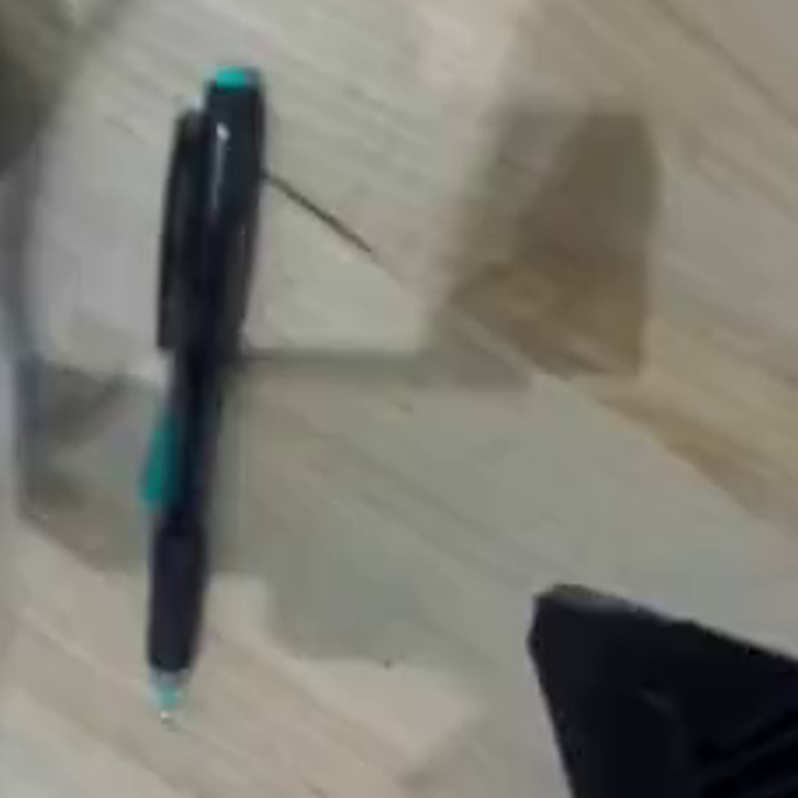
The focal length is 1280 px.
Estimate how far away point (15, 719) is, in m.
0.31
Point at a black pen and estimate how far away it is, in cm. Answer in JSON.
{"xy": [222, 131], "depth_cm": 23.7}
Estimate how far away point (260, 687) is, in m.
0.30
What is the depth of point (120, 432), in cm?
27.7
